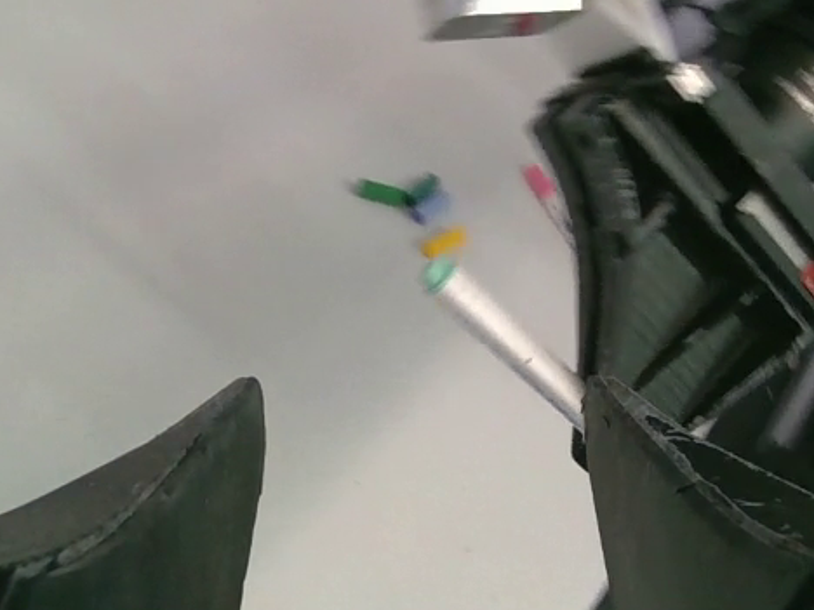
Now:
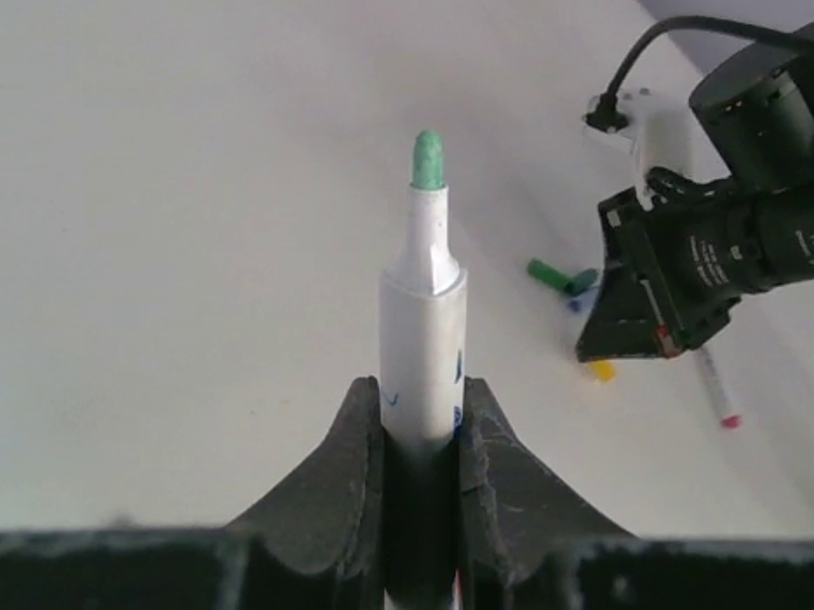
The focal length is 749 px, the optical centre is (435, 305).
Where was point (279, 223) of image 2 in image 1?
[59, 212]
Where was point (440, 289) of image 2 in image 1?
moved
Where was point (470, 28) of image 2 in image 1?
out of view
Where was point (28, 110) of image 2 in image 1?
out of view
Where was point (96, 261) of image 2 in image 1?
out of view
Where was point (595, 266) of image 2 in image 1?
[436, 172]
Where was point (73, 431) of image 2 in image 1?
out of view
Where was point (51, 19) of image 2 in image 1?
out of view
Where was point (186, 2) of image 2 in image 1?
out of view
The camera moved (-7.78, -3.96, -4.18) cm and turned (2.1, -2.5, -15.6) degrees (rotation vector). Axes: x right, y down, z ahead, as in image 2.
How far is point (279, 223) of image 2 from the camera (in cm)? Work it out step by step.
Match in image 1: (59, 212)
Lens distortion: small
Without the rotation = (59, 212) rotated by (-2.1, 2.5, 15.6) degrees = (135, 150)
Disparity in x = 135 - 279 = -144 px
Pixels from centre = 135 - 435 = -300 px
Depth = (focal length × move right - pixels from centre × move ahead) / disparity = (749 × (-7.78) - (-300) × (-4.18)) / (-144) = (-5827.22 - 1254) / (-144) = -7081.22 / (-144) = 49.2 cm
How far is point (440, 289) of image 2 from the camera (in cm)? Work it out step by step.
Match in image 1: it moved, so can't triangulate
Depth by eye ≈ 10.1 cm
